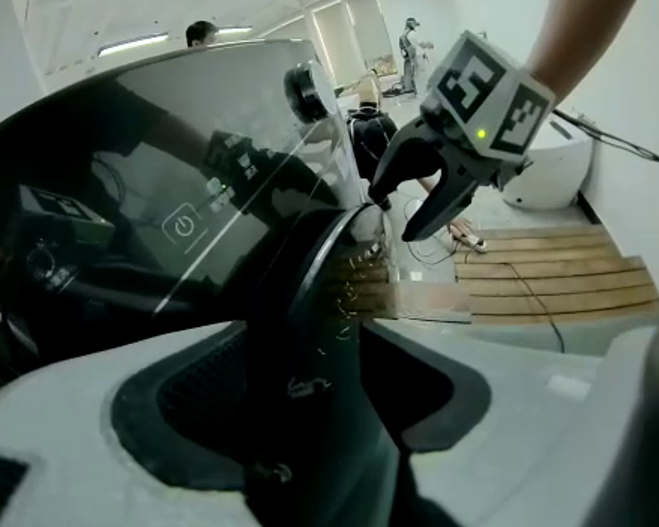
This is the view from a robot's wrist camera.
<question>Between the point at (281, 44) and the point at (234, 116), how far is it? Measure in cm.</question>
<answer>12.5 centimetres</answer>
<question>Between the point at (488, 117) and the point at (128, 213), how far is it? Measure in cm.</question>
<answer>22.2 centimetres</answer>
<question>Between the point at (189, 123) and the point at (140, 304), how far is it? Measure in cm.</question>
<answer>8.8 centimetres</answer>
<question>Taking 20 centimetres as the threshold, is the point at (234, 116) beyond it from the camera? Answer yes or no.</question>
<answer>No</answer>
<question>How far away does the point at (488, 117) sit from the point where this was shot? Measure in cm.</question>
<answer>12.5 centimetres</answer>
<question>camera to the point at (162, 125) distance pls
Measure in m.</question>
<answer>0.074 metres</answer>
